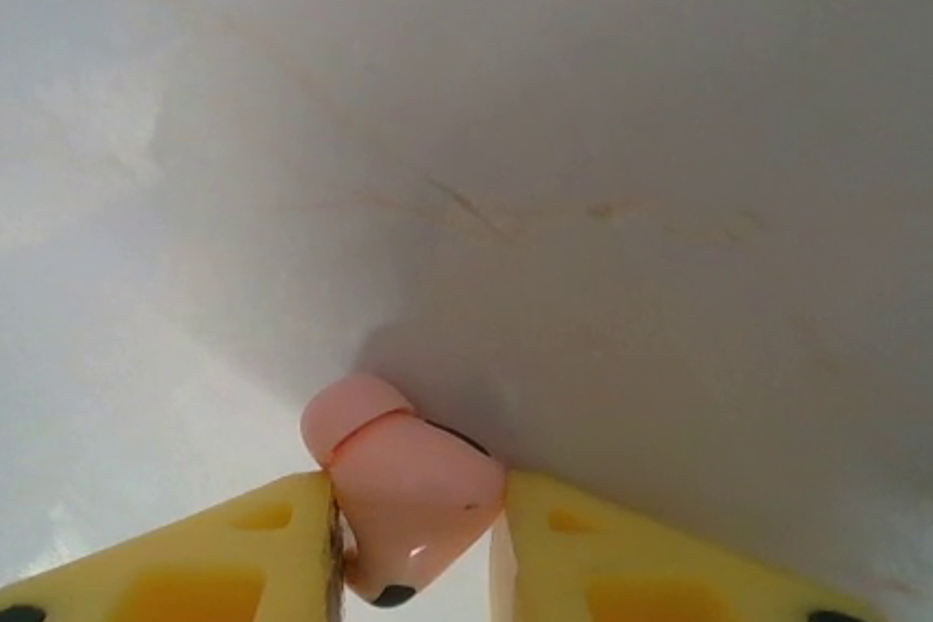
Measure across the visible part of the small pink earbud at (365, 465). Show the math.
Actual size ≈ 2.2 cm
Edges: (306, 406), (455, 555)
Size in pixels = √((455 - 306)² + (555 - 406)²) = 211 px
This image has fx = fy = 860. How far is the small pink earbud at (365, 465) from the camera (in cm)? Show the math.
Distance = focal length · actual size / size in pixels = 860 · 2.2 / 211 = 9.0 cm
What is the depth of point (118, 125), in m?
0.098
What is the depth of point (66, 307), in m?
0.116
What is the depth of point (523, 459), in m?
0.088
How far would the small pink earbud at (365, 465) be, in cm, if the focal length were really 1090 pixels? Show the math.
Distance = focal length · actual size / size in pixels = 1090 · 2.2 / 211 = 11.4 cm
